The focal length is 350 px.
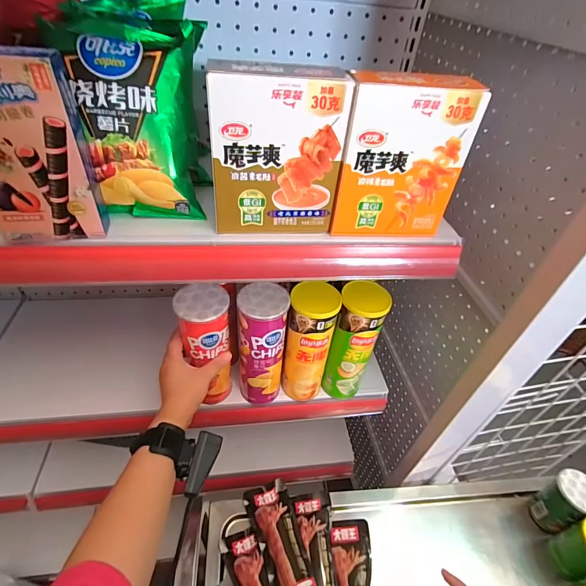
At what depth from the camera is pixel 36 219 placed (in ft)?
1.053

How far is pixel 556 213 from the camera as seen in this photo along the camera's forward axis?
40.0 cm

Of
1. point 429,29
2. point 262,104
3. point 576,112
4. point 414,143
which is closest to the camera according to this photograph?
point 262,104

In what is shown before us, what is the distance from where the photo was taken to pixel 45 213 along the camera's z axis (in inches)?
12.58

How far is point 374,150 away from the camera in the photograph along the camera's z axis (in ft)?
1.068

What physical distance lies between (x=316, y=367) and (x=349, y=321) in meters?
0.110

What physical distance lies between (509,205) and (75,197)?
504 mm

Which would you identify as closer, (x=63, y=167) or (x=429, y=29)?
(x=63, y=167)

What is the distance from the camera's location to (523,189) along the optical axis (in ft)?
1.448

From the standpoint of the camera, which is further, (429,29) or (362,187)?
(429,29)

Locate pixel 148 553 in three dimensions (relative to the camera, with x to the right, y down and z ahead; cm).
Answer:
(-13.7, 24.7, 33.3)

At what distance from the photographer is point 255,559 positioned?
0.558 m

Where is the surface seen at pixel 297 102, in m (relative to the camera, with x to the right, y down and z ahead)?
(0.004, -0.161, 0.296)

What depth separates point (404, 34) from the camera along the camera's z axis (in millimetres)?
504

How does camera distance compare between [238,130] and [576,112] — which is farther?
[576,112]

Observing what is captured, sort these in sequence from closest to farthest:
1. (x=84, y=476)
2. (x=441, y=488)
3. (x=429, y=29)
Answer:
(x=429, y=29) → (x=441, y=488) → (x=84, y=476)

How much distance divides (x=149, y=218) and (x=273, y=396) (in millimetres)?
352

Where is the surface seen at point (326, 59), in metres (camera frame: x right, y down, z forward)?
(0.049, -0.341, 0.512)

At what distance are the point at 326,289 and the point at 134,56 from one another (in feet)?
1.091

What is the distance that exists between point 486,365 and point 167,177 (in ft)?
1.400

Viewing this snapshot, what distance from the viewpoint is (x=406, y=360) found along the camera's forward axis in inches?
30.34

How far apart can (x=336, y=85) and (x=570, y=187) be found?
0.286m

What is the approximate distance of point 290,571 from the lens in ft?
1.720
